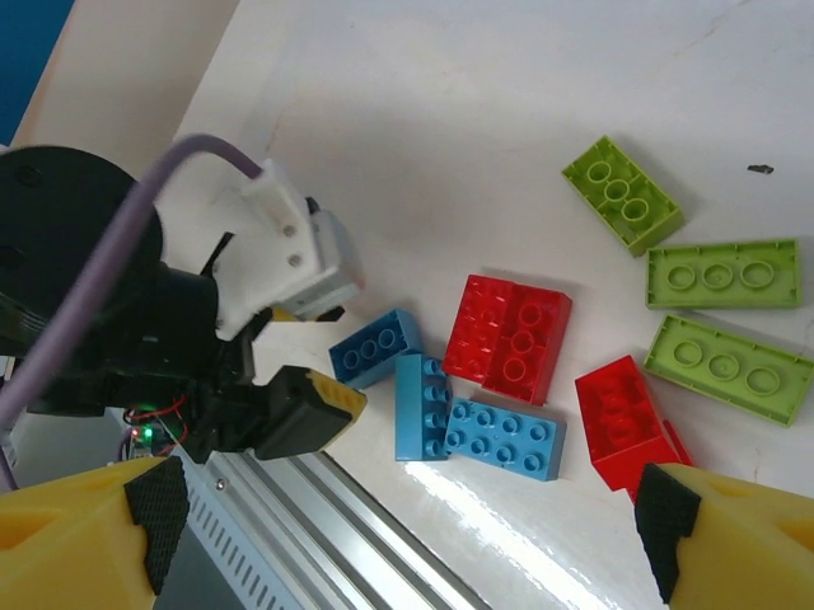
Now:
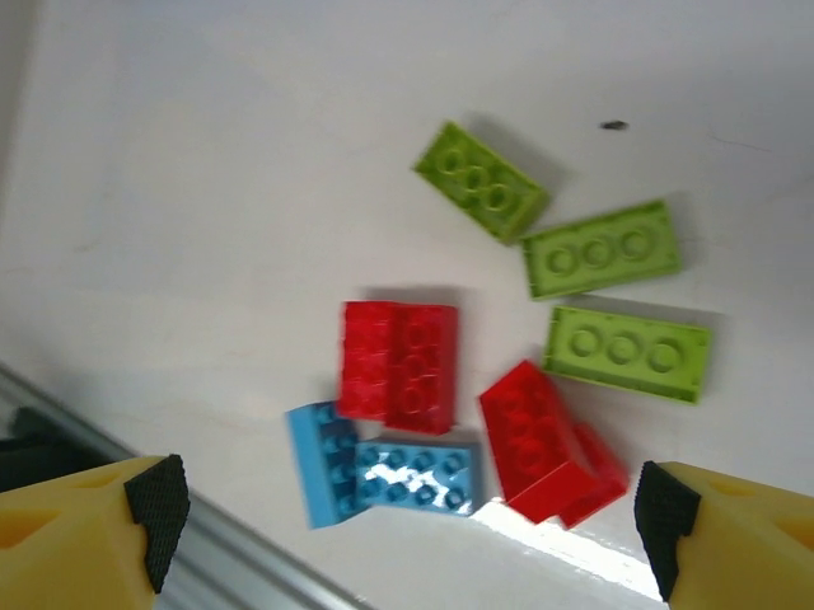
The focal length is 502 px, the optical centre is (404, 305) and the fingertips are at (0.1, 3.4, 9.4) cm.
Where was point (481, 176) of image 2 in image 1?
[624, 190]
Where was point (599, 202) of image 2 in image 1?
[730, 233]
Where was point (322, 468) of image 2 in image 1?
[418, 411]
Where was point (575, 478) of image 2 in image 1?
[661, 455]
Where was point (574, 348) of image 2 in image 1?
[676, 356]
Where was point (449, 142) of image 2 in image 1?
[601, 156]
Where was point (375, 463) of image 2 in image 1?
[467, 417]
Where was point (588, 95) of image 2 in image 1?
[740, 139]
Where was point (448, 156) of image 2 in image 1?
[597, 167]
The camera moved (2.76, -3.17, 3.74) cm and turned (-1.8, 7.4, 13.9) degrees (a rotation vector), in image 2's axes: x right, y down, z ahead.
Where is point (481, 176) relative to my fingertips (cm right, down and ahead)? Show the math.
Match in image 1: (624, 190)
Lens distortion: small
Without the rotation = (624, 190) rotated by (1.8, -7.4, -13.9) degrees = (519, 138)
Shift in x = 519 - 481 = 38 px
Pixels from centre = 519 - 404 = 115 px
Depth = (focal length * move right - pixels from centre * move ahead) / shift = (502 * 2.76 - 115 * 3.74) / 38 = (1385.52 - 430.1) / 38 = 955.42 / 38 = 25.1 cm
Right of the camera = (x - centre x) * depth / focal length = (481 - 404) * 25.1 / 502 = 3.9 cm
Down from the camera = (y - centre y) * depth / focal length = (176 - 305) * 25.1 / 502 = -6.5 cm
From the fingertips = (right, down, depth) - fingertips = (3.9, -6.5, 25.1) - (0.1, 3.4, 9.4) = (3.8, -9.9, 15.7) cm
If I closed now, would that point be between the fingertips? no
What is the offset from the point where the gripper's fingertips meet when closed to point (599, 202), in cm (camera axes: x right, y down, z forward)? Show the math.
Match in image 1: (730, 233)
Lens distortion: small
Without the rotation = (730, 233) rotated by (1.8, -7.4, -13.9) degrees = (621, 158)
Shift in y = 158 - 202 = -44 px
Pixels from centre = 158 - 305 = -147 px
Depth = (focal length * move down - pixels from centre * move ahead) / shift = (502 * (-3.17) - (-147) * 3.74) / (-44) = (-1591.34 - (-549.78)) / (-44) = -1041.56 / (-44) = 23.7 cm
Right of the camera = (x - centre x) * depth / focal length = (599 - 404) * 23.7 / 502 = 9.2 cm
Down from the camera = (y - centre y) * depth / focal length = (202 - 305) * 23.7 / 502 = -4.9 cm
From the fingertips = (right, down, depth) - fingertips = (9.2, -4.9, 23.7) - (0.1, 3.4, 9.4) = (9.1, -8.3, 14.3) cm
If I closed now, would that point be between the fingertips? no
